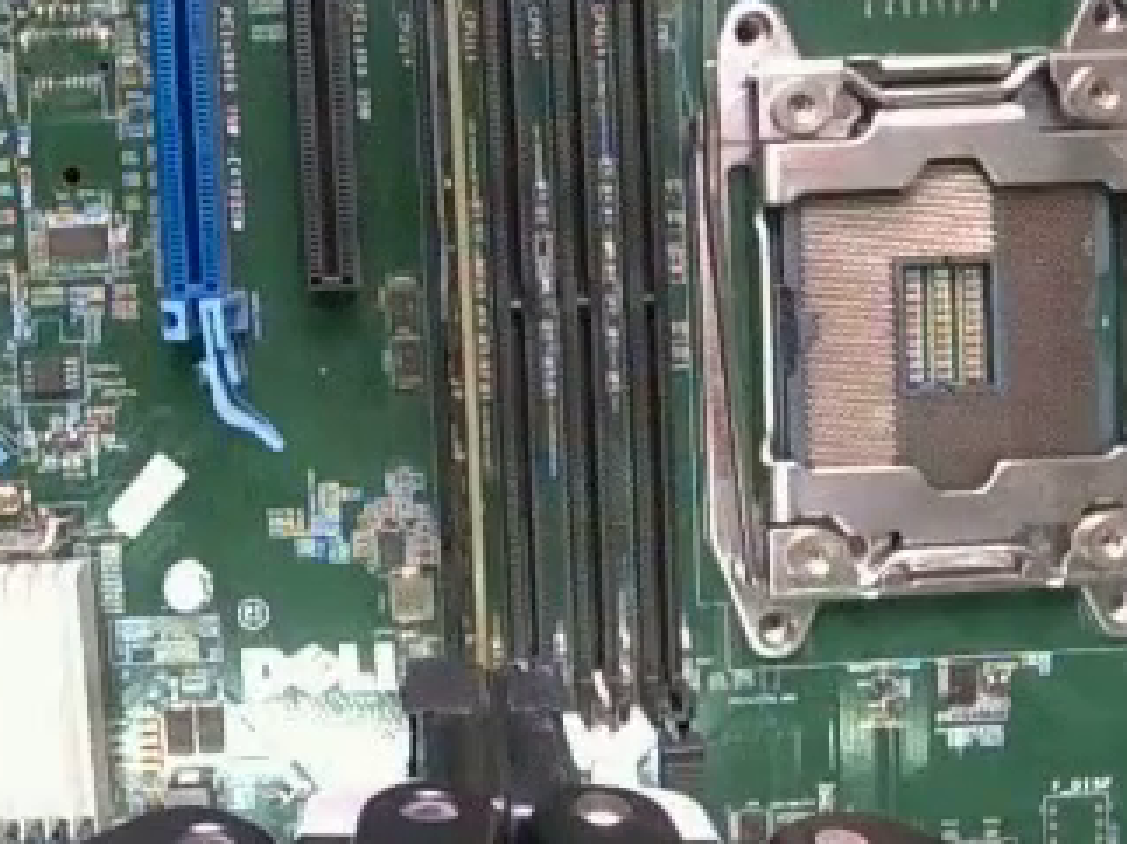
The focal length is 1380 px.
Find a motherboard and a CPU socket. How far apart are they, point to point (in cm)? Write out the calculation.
Motherboard: at (663, 75), depth ≈ 21.4 cm
CPU socket: at (943, 386), depth ≈ 21.5 cm
Offset in the image plane ≈ 6.6 cm
Depth offset = 21.5 - 21.4 = 0.1 cm
Distance = √(offset in the image plane² + depth offset²) = √(6.6² + 0.1²) = 6.6 cm
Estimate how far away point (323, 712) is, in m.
0.22
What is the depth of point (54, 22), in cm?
21.4
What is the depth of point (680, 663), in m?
0.22
